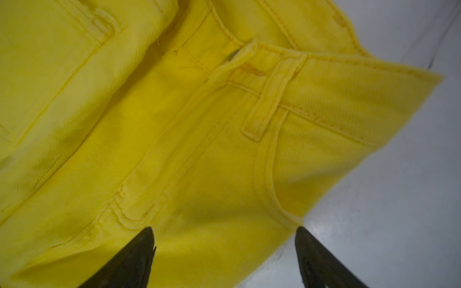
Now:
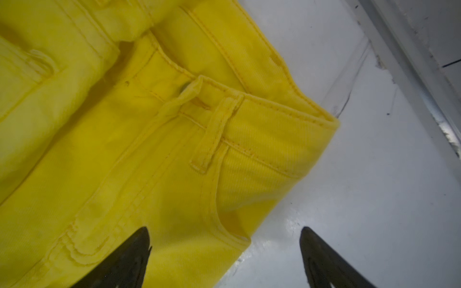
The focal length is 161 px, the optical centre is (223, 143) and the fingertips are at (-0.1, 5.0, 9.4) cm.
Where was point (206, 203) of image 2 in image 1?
[260, 173]
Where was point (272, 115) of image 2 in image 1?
[348, 71]
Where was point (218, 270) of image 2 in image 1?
[266, 249]
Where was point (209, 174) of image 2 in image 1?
[264, 141]
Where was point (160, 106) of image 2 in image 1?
[208, 74]
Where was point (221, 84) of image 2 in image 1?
[277, 47]
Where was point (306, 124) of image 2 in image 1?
[397, 77]
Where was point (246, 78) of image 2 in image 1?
[302, 45]
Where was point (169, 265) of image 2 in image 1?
[212, 240]
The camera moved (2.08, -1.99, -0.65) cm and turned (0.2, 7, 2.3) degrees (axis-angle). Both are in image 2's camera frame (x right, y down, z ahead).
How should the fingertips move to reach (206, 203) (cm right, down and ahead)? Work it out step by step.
Match in image 1: (260, 173)
Lens distortion: small
Corrected for the turn = (260, 173) rotated by (-0.2, -7, -2.3) degrees = (241, 172)
Shift in x = 241 − 206 = 35 px
Pixels from centre = 241 − 223 = 18 px
Depth = (focal length × move right − pixels from centre × move ahead) / shift = (161 × 2.08 − 18 × (-0.65)) / 35 = (334.88 − (-11.7)) / 35 = 346.58 / 35 = 9.9 cm
Right of the camera ≈ -1.1 cm
Down from the camera ≈ 3.5 cm
Offset = (right, down, depth) − fingertips = (-1.1, 3.5, 9.9) − (-0.1, 5.0, 9.4) = (-1.0, -1.5, 0.5) cm
Between the fingers? maybe
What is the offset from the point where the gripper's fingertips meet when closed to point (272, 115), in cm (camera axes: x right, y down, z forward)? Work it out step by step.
Match in image 1: (348, 71)
Lens distortion: small
Corrected for the turn = (348, 71) rotated by (-0.2, -7, -2.3) degrees = (316, 73)
Shift in x = 316 − 272 = 44 px
Pixels from centre = 316 − 223 = 93 px
Depth = (focal length × move right − pixels from centre × move ahead) / shift = (161 × 2.08 − 93 × (-0.65)) / 44 = (334.88 − (-60.45)) / 44 = 395.33 / 44 = 9.0 cm
Right of the camera ≈ 2.8 cm
Down from the camera ≈ -1.4 cm
Offset = (right, down, depth) − fingertips = (2.8, -1.4, 9.0) − (-0.1, 5.0, 9.4) = (2.9, -6.4, -0.4) cm
Between the fingers? no
